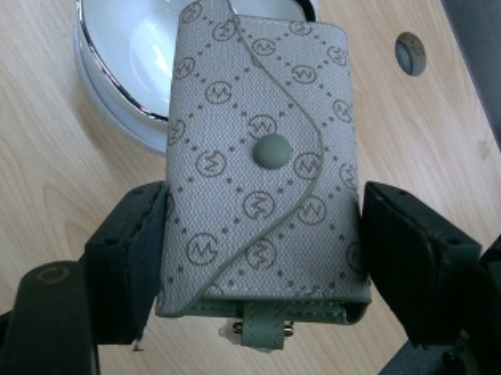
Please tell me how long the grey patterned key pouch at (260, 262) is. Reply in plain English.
In the real world, the longest dimension of the grey patterned key pouch at (260, 262) is about 9.4 cm.

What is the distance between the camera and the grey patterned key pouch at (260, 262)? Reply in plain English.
Measured from the camera, the grey patterned key pouch at (260, 262) is 8.5 cm away.

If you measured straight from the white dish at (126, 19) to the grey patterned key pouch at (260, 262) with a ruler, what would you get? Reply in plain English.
The grey patterned key pouch at (260, 262) lies at a distance from the white dish at (126, 19) of about 19.7 cm.

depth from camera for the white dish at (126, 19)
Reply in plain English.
The distance between the lens and the white dish at (126, 19) is 21.9 cm.

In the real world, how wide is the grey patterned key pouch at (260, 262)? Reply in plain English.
The width across the grey patterned key pouch at (260, 262) works out to 5.0 cm.

